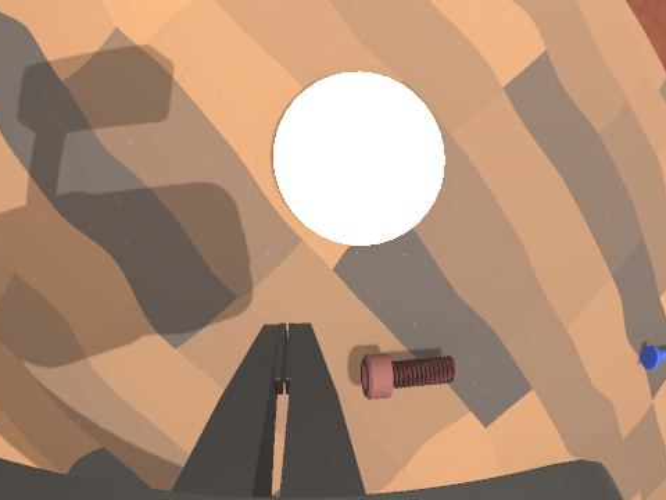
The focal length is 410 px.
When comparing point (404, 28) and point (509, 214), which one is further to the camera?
point (509, 214)

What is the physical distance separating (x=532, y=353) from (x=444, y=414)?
0.07m

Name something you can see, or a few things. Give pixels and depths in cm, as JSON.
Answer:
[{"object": "bolt", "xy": [403, 374], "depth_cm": 20.9}, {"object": "coaster", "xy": [358, 159], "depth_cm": 20.2}]

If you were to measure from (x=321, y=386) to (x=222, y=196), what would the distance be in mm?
137

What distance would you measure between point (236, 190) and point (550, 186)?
0.598 ft

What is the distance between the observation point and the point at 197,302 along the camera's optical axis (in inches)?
8.09

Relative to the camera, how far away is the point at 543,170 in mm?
222

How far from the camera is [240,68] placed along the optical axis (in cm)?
19.0

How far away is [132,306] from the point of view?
0.20 metres

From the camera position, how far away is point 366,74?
7.68 inches

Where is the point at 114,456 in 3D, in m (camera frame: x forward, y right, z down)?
(0.213, -0.138, 0.132)

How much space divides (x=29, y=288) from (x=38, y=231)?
1.36 inches

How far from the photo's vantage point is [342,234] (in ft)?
0.68

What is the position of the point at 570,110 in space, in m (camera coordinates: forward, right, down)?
(0.219, 0.151, -0.087)

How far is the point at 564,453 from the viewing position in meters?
0.26

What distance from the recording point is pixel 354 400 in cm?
22.7
